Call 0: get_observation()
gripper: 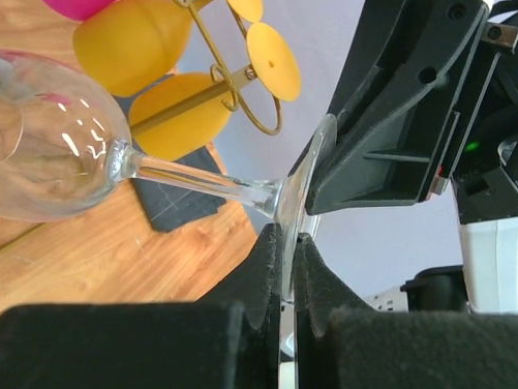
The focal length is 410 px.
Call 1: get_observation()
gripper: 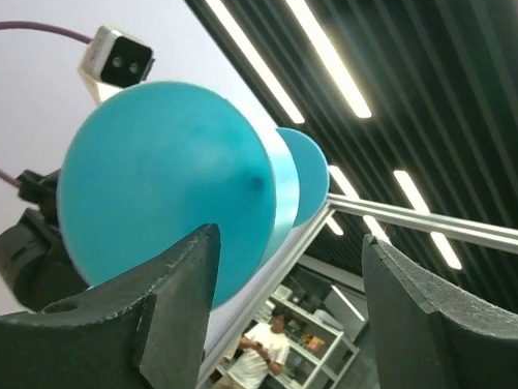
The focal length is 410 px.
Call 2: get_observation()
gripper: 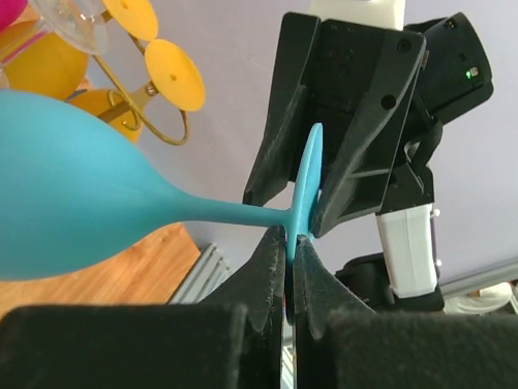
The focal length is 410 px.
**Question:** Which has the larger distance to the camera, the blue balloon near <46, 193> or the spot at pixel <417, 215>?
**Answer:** The spot at pixel <417, 215>.

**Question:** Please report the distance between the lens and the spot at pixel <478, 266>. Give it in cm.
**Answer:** 83 cm.

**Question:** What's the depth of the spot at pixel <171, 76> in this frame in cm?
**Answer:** 39 cm.

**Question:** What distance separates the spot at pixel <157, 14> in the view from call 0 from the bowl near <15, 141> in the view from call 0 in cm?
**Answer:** 26 cm.

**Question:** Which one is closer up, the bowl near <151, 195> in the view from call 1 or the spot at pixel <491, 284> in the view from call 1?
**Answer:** The bowl near <151, 195> in the view from call 1.

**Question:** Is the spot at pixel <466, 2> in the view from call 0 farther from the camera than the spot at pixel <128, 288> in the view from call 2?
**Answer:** No.

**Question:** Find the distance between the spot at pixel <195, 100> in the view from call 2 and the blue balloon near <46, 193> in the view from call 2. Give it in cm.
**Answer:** 28 cm.

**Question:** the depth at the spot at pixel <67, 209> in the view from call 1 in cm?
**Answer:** 16 cm.

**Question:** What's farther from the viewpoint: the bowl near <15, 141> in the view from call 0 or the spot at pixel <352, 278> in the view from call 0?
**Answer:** The spot at pixel <352, 278> in the view from call 0.

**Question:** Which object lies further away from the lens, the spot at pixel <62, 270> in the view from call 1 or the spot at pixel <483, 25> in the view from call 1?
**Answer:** The spot at pixel <483, 25> in the view from call 1.

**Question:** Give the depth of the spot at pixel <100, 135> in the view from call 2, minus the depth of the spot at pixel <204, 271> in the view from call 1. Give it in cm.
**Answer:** 3 cm.

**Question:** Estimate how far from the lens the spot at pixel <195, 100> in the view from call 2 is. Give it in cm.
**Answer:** 41 cm.

